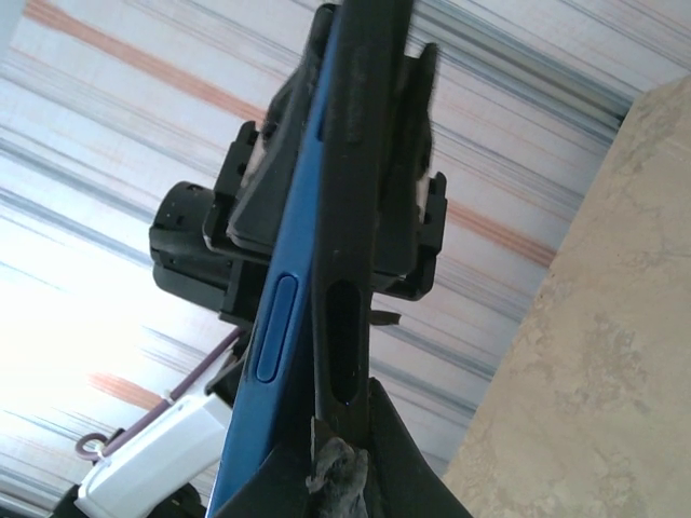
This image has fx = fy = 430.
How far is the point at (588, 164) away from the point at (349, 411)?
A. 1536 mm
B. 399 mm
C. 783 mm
C. 783 mm

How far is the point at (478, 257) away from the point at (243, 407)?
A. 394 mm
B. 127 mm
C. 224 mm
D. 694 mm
D. 694 mm

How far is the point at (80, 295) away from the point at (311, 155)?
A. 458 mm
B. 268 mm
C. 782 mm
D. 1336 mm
C. 782 mm

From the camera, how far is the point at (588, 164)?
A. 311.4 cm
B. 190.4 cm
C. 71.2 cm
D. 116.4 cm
C. 71.2 cm

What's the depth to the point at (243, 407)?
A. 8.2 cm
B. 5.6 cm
A. 8.2 cm

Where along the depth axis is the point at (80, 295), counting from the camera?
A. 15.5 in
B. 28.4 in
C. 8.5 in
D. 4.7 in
B. 28.4 in

